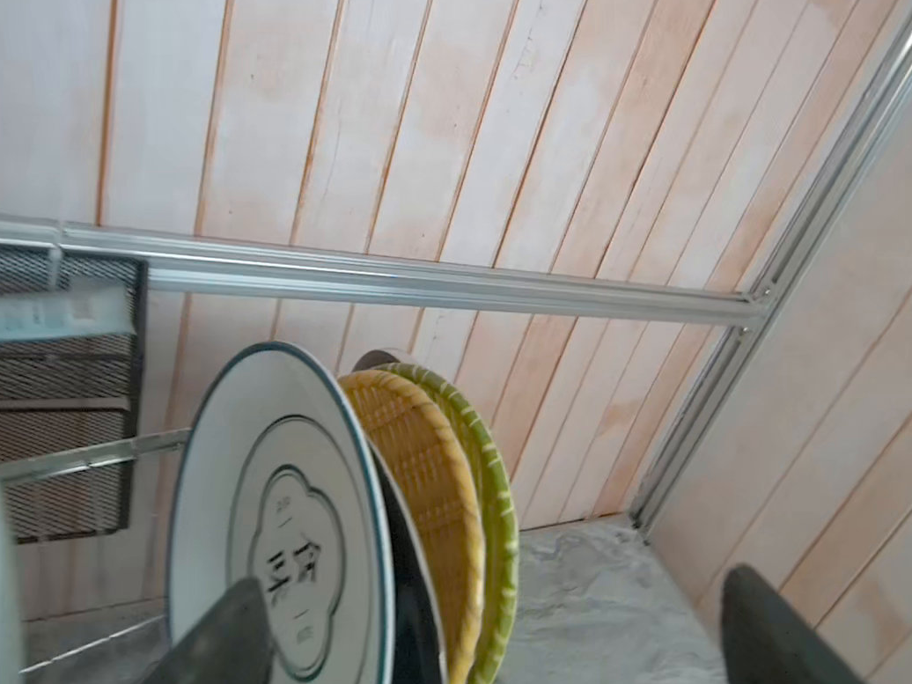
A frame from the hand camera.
What is the depth gap between the gripper fingertips and the woven yellow plate at pixel (x=408, y=428), along the approach direction only? -> Moving straight along its axis, the tool tip reaches the level of the woven yellow plate at pixel (x=408, y=428) after 177 mm.
does the gripper need to shift left to line up with the woven yellow plate at pixel (x=408, y=428) -> Yes.
